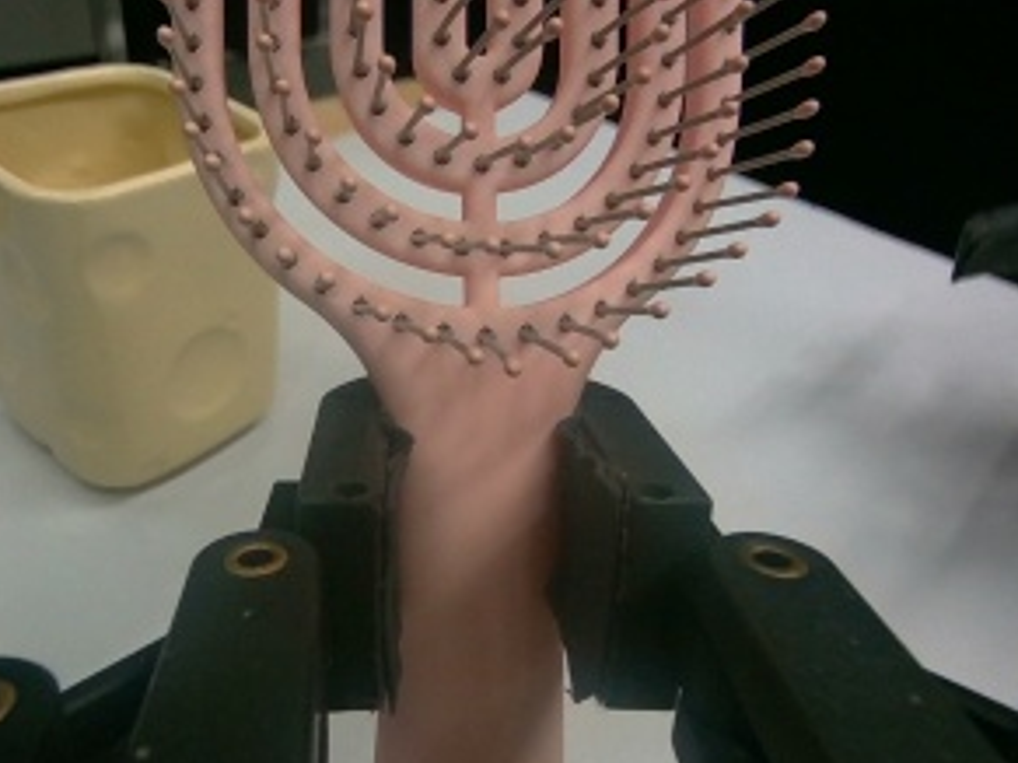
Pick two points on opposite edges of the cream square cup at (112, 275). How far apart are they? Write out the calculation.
Physical size ≈ 13.0 cm
Edges: (46, 76), (177, 467)
Apparent size = √((177 − 46)² + (467 − 76)²) = 412 px
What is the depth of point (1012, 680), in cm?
23.9
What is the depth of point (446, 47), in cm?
8.1
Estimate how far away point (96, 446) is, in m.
0.236
